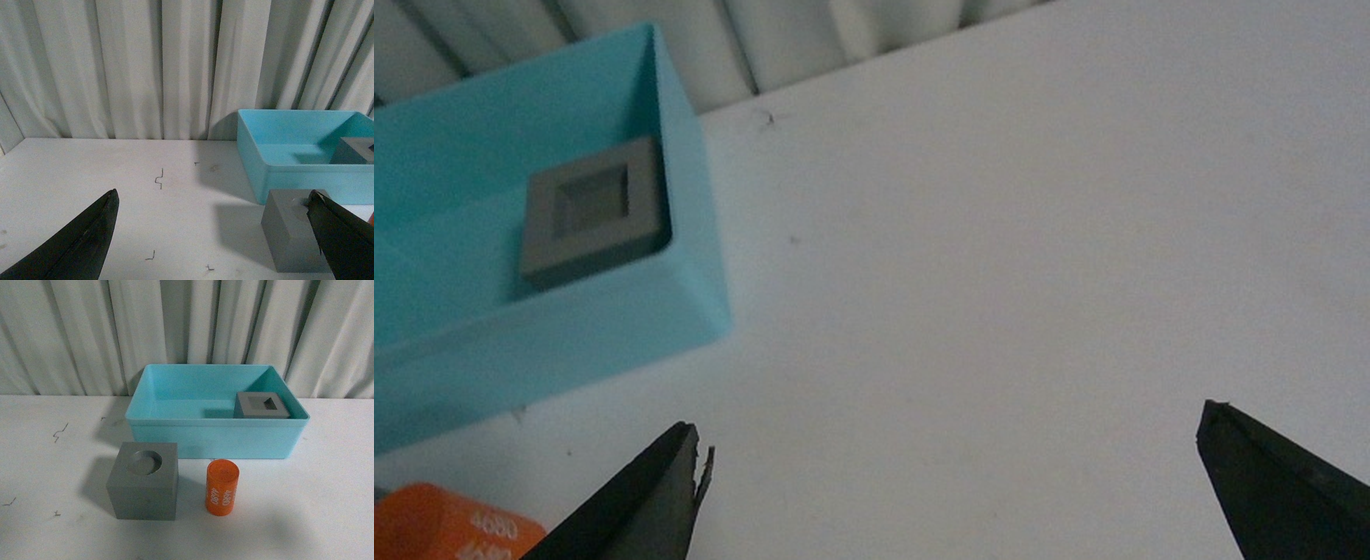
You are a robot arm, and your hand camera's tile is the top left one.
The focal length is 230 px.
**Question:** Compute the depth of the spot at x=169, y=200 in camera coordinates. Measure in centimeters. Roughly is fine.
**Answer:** 46 cm

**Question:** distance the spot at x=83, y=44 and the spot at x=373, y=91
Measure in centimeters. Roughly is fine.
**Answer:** 70 cm

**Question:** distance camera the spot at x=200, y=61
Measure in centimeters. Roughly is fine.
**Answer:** 53 cm

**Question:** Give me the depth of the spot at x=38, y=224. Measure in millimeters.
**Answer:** 407 mm

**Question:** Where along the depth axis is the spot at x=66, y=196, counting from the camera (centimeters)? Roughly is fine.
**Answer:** 47 cm

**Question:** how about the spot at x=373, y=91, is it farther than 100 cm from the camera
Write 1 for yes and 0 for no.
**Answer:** 0

